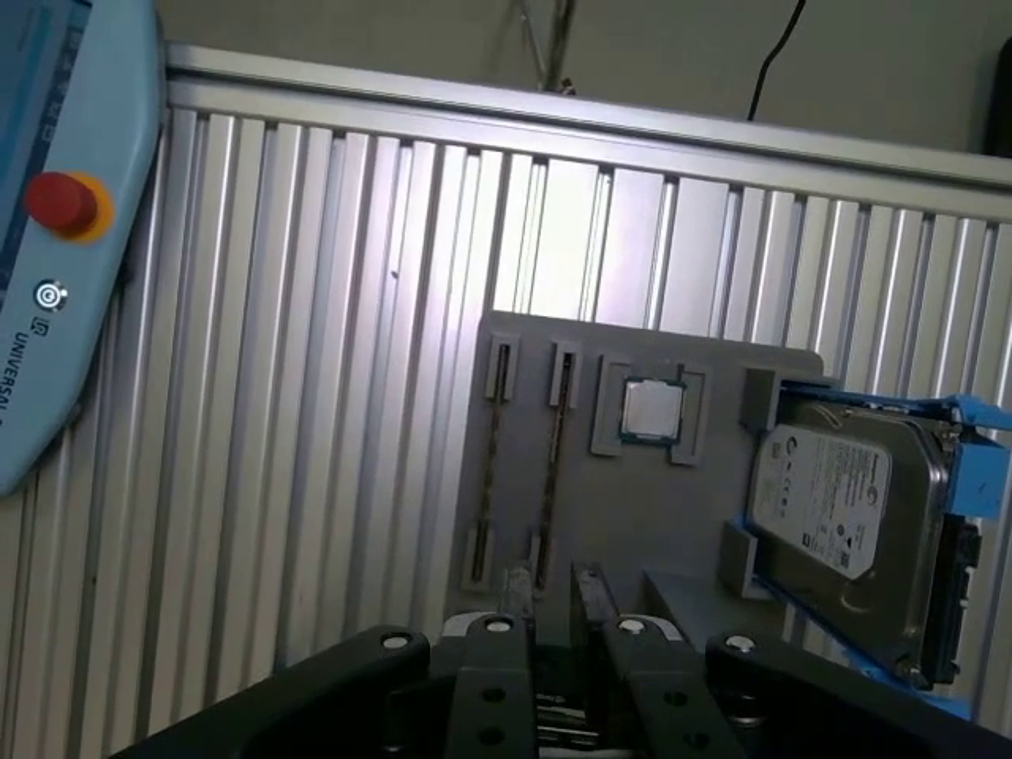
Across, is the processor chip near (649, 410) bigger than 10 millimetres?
yes
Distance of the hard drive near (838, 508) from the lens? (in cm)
28.0
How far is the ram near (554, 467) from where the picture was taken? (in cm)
36.5
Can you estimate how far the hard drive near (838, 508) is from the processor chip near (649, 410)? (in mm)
111
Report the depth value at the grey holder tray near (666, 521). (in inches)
14.6
